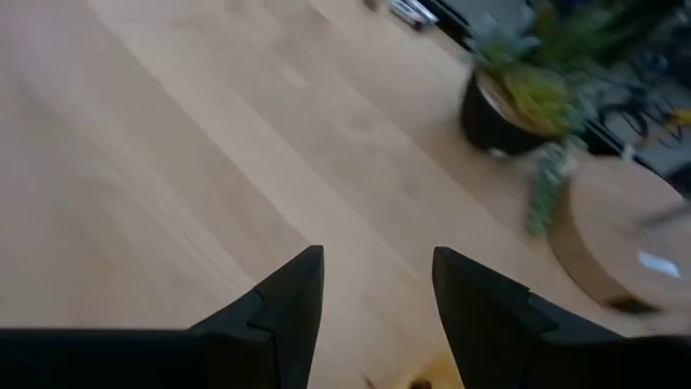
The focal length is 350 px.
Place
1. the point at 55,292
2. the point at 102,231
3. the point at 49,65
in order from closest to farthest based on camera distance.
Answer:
the point at 55,292
the point at 102,231
the point at 49,65

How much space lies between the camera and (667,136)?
1.884 metres

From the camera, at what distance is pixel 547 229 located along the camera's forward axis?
30.9 centimetres

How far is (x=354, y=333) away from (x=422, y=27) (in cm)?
34.0

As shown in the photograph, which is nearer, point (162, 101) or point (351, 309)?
point (351, 309)

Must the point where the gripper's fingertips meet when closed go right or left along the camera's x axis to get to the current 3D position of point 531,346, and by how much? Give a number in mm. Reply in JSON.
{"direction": "right", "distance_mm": 21}

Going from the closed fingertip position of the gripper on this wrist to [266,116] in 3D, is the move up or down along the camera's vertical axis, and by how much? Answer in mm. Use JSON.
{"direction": "up", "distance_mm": 88}

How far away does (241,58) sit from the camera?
327mm

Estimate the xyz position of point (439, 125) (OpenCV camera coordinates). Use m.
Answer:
(0.091, -0.069, 0.343)

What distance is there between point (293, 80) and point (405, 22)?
17.0 centimetres

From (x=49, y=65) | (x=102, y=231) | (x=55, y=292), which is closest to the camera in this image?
(x=55, y=292)

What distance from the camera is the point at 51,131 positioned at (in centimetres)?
25.5

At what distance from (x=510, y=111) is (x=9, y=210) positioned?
1.199 feet

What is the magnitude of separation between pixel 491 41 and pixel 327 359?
27.2 cm

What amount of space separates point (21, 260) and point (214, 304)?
12.0 centimetres

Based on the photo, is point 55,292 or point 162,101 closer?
point 55,292

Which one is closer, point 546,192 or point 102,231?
point 102,231

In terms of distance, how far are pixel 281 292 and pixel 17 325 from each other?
8.84 inches

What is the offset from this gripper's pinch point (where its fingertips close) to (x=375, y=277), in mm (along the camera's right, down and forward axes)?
(10, 42, 150)

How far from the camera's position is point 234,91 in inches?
12.14

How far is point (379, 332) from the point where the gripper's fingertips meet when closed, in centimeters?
15.4

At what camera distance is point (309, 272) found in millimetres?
83

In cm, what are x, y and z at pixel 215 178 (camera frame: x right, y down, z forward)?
(-10.1, -1.3, 26.7)

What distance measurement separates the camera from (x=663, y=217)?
0.280 metres

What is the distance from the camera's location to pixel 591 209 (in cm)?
29.3

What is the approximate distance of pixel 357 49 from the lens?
0.367 meters

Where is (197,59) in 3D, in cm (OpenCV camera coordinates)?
(-13.7, -12.4, 31.5)
